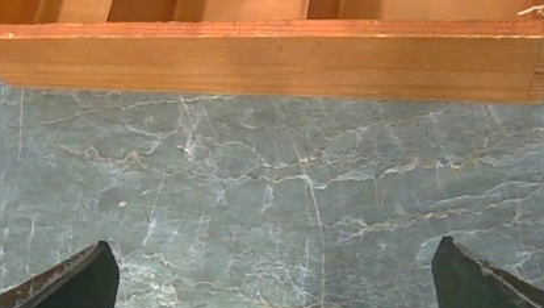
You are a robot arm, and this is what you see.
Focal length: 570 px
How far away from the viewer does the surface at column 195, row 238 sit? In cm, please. 24.2 centimetres.
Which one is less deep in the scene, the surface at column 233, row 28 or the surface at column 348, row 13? The surface at column 233, row 28.
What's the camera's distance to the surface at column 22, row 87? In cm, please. 30.2 centimetres.
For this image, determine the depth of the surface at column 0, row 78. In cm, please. 29.3 centimetres.
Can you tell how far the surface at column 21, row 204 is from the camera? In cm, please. 27.5 centimetres.
